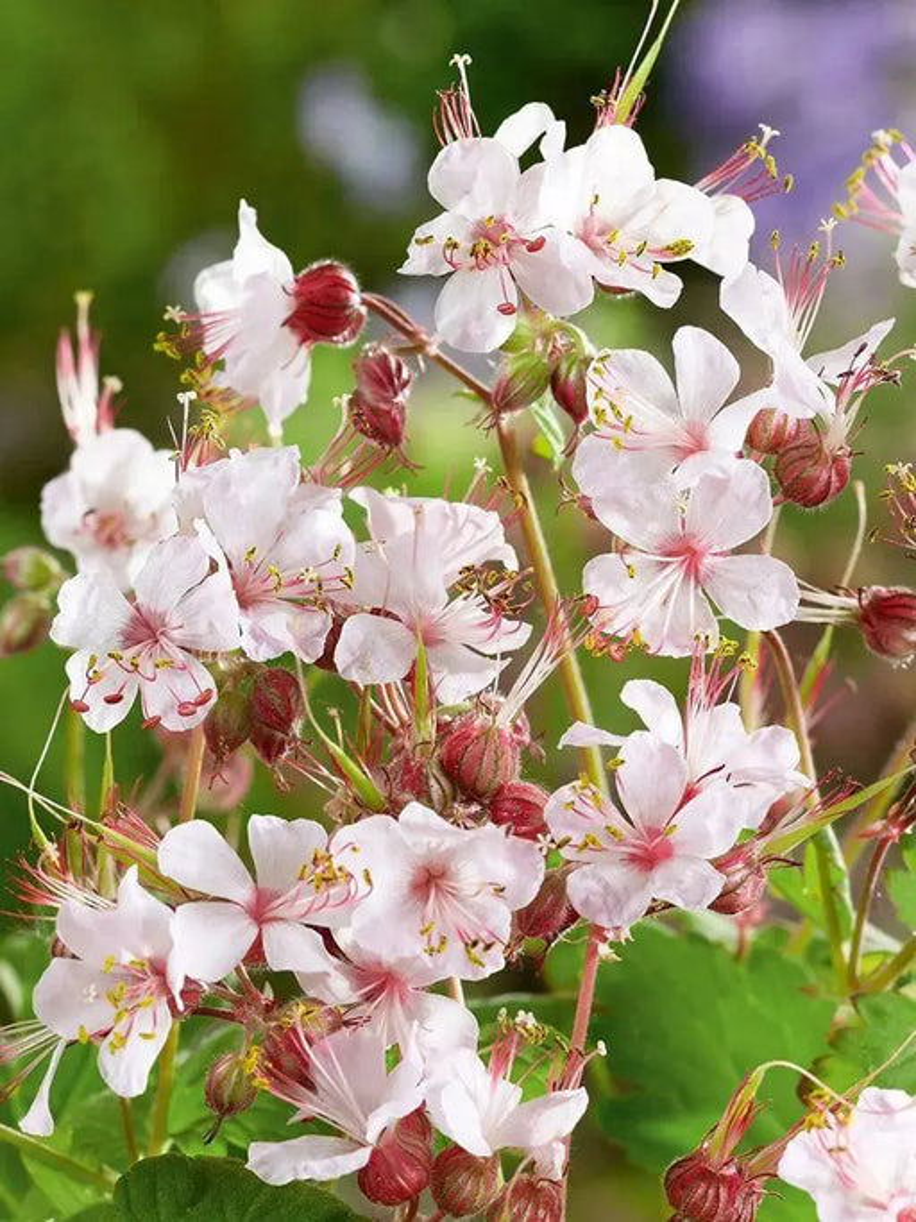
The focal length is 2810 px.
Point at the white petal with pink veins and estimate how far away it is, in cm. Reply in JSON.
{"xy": [306, 1158], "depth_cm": 29.6}
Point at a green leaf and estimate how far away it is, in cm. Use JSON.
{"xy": [695, 1038], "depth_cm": 37.9}
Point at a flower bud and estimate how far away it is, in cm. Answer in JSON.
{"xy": [274, 712], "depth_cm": 31.7}
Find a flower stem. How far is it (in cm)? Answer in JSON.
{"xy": [825, 834], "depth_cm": 35.0}
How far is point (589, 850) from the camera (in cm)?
30.0
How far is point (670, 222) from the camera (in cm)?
33.1
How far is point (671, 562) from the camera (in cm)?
31.6
